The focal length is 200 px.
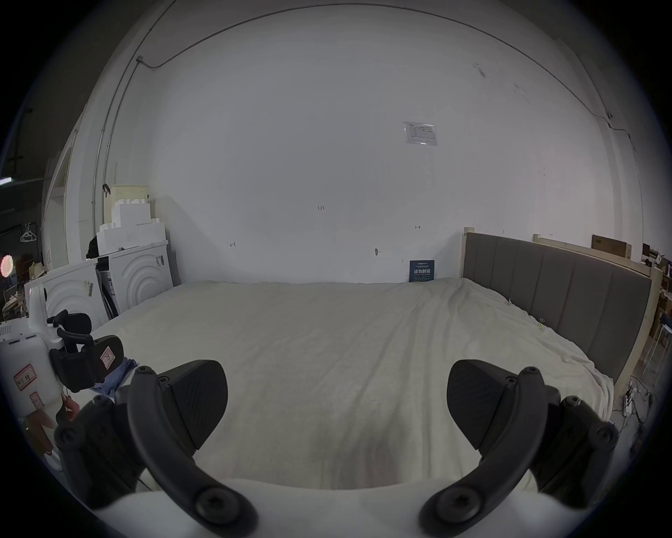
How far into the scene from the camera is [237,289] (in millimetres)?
1108

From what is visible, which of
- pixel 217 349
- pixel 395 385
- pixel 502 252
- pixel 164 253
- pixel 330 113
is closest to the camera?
pixel 395 385

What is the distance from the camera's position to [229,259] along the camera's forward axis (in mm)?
1310

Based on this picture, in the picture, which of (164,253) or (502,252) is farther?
(164,253)

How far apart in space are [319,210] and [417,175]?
2.181 feet

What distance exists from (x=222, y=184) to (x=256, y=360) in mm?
1255

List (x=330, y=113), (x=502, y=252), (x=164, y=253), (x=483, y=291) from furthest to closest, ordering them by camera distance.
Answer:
(x=164, y=253), (x=330, y=113), (x=483, y=291), (x=502, y=252)

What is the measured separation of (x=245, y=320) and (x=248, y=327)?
0.069 m

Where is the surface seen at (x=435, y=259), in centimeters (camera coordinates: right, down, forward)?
(66.6, -6.4, 122.1)

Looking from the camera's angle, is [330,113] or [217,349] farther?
[330,113]

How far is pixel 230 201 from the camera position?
1.219 metres

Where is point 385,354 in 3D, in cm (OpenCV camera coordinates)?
(13.8, 23.6, 50.6)

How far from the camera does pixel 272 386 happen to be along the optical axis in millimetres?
404

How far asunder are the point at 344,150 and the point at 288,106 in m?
0.531

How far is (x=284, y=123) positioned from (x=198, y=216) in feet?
3.031

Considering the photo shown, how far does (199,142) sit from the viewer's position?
1.118 m

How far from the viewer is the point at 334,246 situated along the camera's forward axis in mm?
1246

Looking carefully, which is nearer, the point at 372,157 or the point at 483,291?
the point at 483,291

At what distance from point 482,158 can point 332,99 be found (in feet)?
3.693

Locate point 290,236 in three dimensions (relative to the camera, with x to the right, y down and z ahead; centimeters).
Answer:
(-29.2, -20.8, 124.8)

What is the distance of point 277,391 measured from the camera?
39.1 centimetres

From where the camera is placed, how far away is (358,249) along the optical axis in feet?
4.074

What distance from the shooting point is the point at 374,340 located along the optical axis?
579 mm
